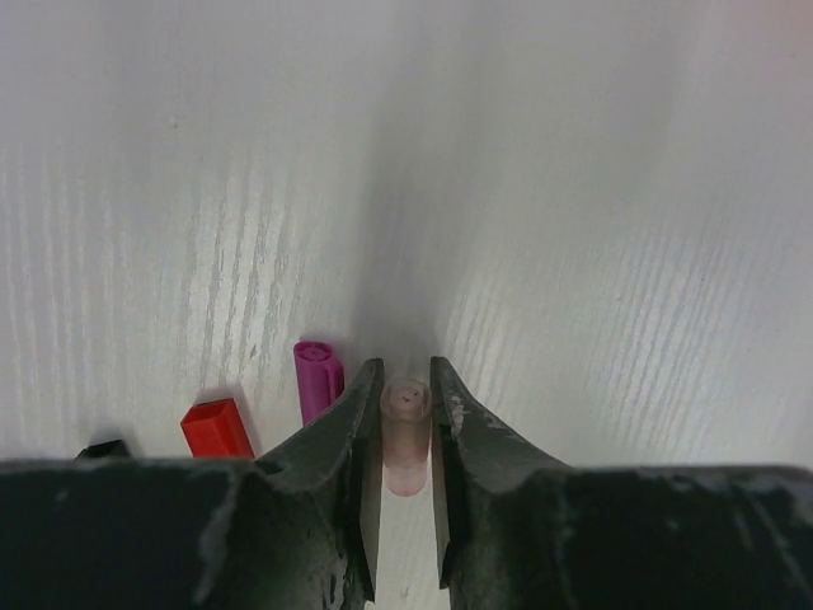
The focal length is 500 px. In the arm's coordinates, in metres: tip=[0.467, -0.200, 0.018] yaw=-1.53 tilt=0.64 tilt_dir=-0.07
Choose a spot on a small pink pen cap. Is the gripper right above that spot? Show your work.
Small pink pen cap: at (320, 371)
Where the gripper would land: (406, 368)
Offset right in the picture ≈ -0.025 m
Offset up in the picture ≈ 0.004 m
Picture right, in the arm's axes = (cos(yaw), sin(yaw)) = (cos(-1.53), sin(-1.53)) = (0.041, -0.999)
Picture up, in the arm's axes = (-sin(yaw), cos(yaw)) = (0.999, 0.041)
Move = offset right · picture right + offset up · picture up = -0.025 · (0.041, -0.999) + 0.004 · (0.999, 0.041) = (0.003, 0.025) m
Goal = tip + move = (0.467, -0.200) + (0.003, 0.025) = (0.470, -0.175) m
Distance to move = √(0.003² + 0.025²) = 0.025 m
Lined up (within 0.02 m)? 0.025 ≥ 0.02, so no
